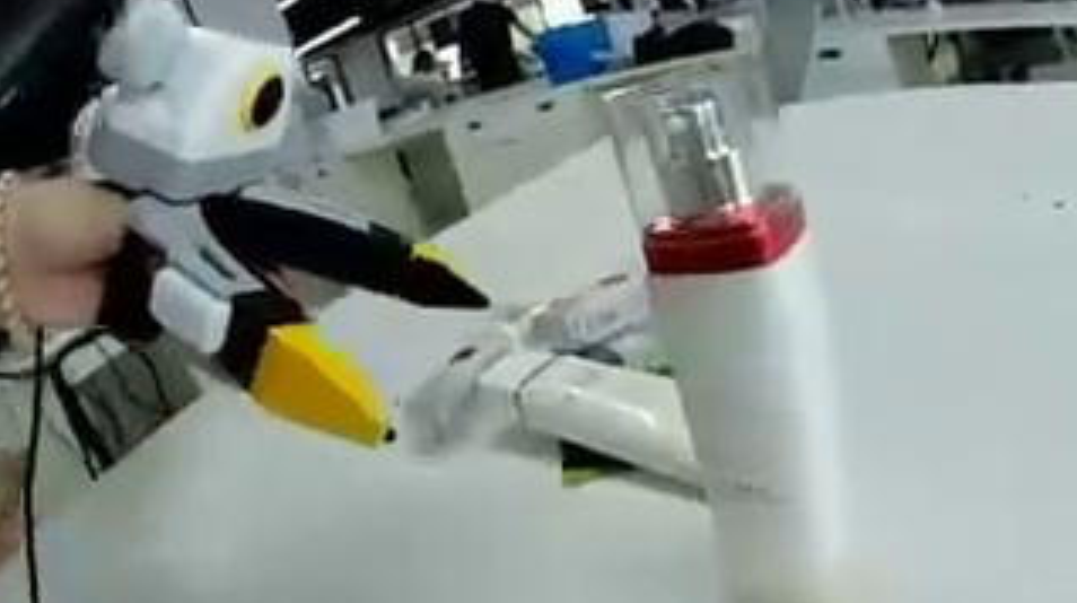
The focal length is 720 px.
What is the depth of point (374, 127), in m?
3.630
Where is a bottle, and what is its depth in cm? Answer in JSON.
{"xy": [733, 279], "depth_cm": 17.1}
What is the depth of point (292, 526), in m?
0.367
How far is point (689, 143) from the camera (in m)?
0.167
